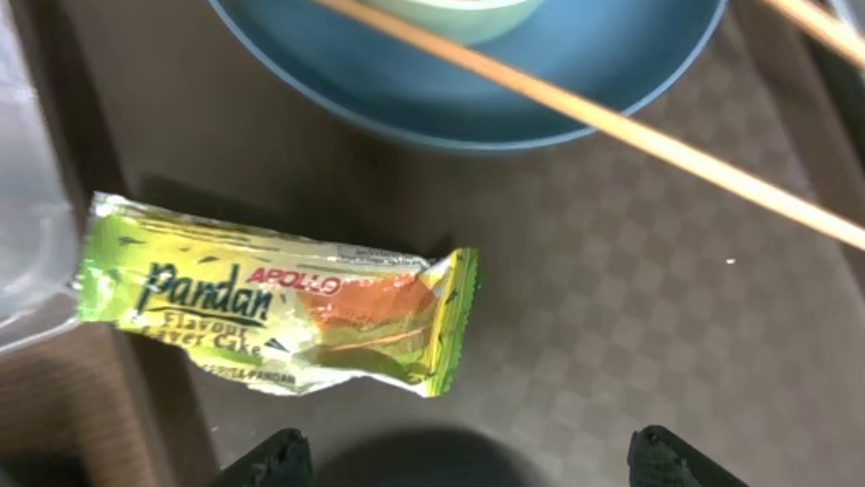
1. Hey, is the snack wrapper within 30 cm of your fingertips right now? Yes or no?
Yes.
